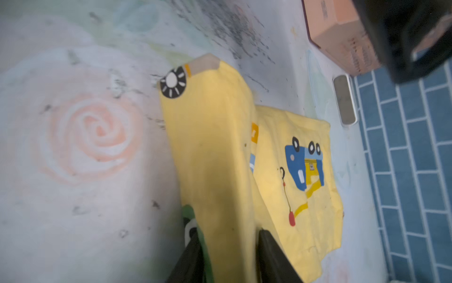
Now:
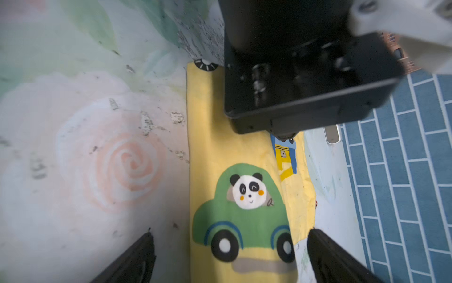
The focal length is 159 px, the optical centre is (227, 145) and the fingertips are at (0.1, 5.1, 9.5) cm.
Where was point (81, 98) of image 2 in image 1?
[28, 45]
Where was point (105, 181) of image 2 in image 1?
[62, 148]
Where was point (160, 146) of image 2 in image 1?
[135, 111]
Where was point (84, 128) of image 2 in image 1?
[32, 82]
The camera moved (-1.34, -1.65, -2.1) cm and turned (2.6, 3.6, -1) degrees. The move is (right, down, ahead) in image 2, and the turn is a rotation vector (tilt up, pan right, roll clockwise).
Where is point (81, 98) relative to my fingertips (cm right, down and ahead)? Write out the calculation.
Same point in image 1: (28, 45)
Lens distortion: small
Corrected for the turn = (28, 45) rotated by (-2.6, -3.6, 1) degrees = (9, 43)
Disparity in x = 9 - 81 = -72 px
Pixels from centre = 9 - 227 = -218 px
Depth = (focal length * move right - pixels from centre * move ahead) / disparity = (159 * (-1.34) - (-218) * (-2.1)) / (-72) = (-213.06 - 457.8) / (-72) = -670.86 / (-72) = 9.3 cm
Right of the camera ~ -8.6 cm
Down from the camera ~ -2.6 cm
From the fingertips = (right, down, depth) - fingertips = (-8.6, -2.6, 9.3) - (0.1, 5.1, 9.5) = (-8.7, -7.7, -0.2) cm
Between the fingers? no
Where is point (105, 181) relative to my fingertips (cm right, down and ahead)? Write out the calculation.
Same point in image 1: (62, 148)
Lens distortion: small
Corrected for the turn = (62, 148) rotated by (-2.6, -3.6, 1) degrees = (39, 153)
Disparity in x = 39 - 105 = -66 px
Pixels from centre = 39 - 227 = -188 px
Depth = (focal length * move right - pixels from centre * move ahead) / disparity = (159 * (-1.34) - (-188) * (-2.1)) / (-66) = (-213.06 - 394.8) / (-66) = -607.86 / (-66) = 9.2 cm
Right of the camera = (x - centre x) * depth / focal length = (105 - 227) * 9.2 / 159 = -7.1 cm
Down from the camera = (y - centre y) * depth / focal length = (181 - 145) * 9.2 / 159 = 2.1 cm
From the fingertips = (right, down, depth) - fingertips = (-7.1, 2.1, 9.2) - (0.1, 5.1, 9.5) = (-7.2, -3.0, -0.3) cm
Between the fingers? no
